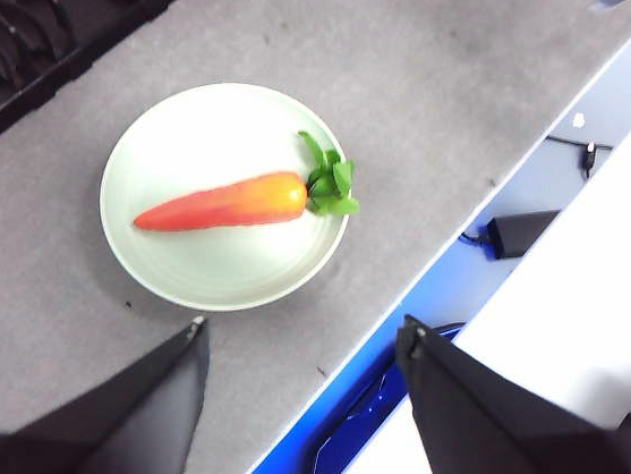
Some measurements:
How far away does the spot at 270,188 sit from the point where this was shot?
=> 40.3 centimetres.
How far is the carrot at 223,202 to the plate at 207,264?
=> 5.3 centimetres.
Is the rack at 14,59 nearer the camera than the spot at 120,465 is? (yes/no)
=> No.
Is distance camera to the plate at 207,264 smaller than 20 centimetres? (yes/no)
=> No.
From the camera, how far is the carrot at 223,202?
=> 40.2 centimetres.
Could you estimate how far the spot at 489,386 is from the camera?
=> 9.3 centimetres.
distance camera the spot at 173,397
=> 10.2 centimetres.
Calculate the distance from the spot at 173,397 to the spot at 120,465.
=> 2.1 centimetres.
